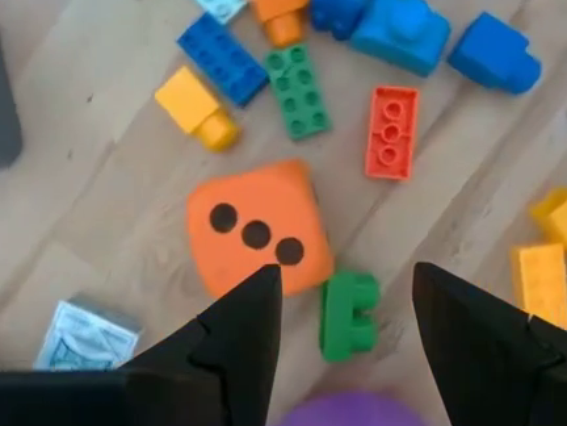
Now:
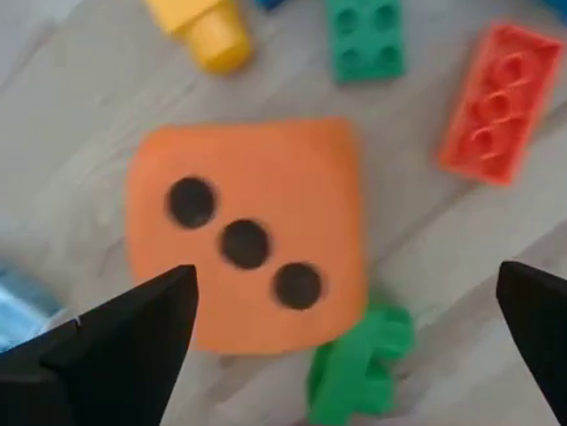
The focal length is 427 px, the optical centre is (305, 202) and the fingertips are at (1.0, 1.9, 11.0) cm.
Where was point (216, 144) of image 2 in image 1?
[230, 184]
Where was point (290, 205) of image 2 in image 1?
[276, 207]
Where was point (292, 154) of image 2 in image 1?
[271, 180]
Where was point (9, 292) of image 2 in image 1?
[108, 322]
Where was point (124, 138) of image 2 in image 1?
[167, 203]
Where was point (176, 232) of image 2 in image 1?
[218, 235]
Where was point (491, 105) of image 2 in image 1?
[387, 132]
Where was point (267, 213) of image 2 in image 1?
[264, 215]
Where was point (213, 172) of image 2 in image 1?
[231, 199]
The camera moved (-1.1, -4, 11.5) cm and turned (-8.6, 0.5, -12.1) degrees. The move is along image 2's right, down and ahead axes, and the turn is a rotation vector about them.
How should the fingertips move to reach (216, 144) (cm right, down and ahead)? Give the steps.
Same point in image 1: (230, 184)
Lens distortion: small
With the camera's turn undone = (230, 184) rotated by (8.6, -0.5, 12.1) degrees = (237, 103)
Disparity in y = 103 - 144 = -41 px
Pixels from centre = 103 - 202 = -99 px
Depth = (focal length * move down - pixels from centre * move ahead) / disparity = (427 * (-4) - (-99) * 11.5) / (-41) = (-1708 - (-1138.5)) / (-41) = -569.5 / (-41) = 13.9 cm
Right of the camera = (x - centre x) * depth / focal length = (216 - 305) * 13.9 / 427 = -2.9 cm
Down from the camera = (y - centre y) * depth / focal length = (144 - 202) * 13.9 / 427 = -1.9 cm
From the fingertips = (right, down, depth) - fingertips = (-2.9, -1.9, 13.9) - (1.0, 1.9, 11.0) = (-3.9, -3.8, 2.9) cm
If I closed now, would that point be between the fingertips? no
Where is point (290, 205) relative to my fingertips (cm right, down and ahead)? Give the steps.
Same point in image 1: (276, 207)
Lens distortion: small
With the camera's turn undone = (276, 207) rotated by (8.6, -0.5, 12.1) degrees = (278, 136)
Disparity in y = 136 - 205 = -69 px
Pixels from centre = 136 - 202 = -66 px
Depth = (focal length * move down - pixels from centre * move ahead) / disparity = (427 * (-4) - (-66) * 11.5) / (-69) = (-1708 - (-759)) / (-69) = -949 / (-69) = 13.8 cm
Right of the camera = (x - centre x) * depth / focal length = (290 - 305) * 13.8 / 427 = -0.5 cm
Down from the camera = (y - centre y) * depth / focal length = (205 - 202) * 13.8 / 427 = 0.1 cm
From the fingertips = (right, down, depth) - fingertips = (-0.5, 0.1, 13.8) - (1.0, 1.9, 11.0) = (-1.5, -1.8, 2.8) cm
If I closed now, would that point be between the fingertips? no
